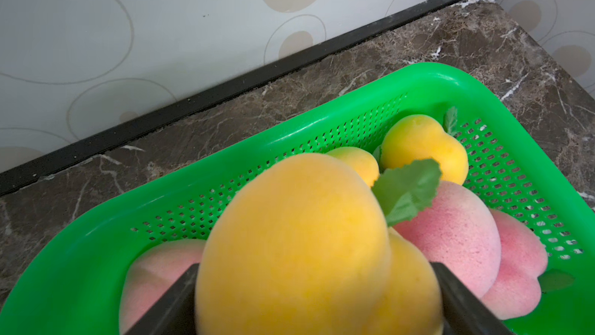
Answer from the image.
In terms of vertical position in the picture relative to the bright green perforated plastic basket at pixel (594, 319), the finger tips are further up.
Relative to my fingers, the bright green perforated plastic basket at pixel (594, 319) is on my right.
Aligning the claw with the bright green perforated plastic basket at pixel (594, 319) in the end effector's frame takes 214 millimetres right and 120 millimetres down.
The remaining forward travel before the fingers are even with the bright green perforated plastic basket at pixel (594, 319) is 50 millimetres.
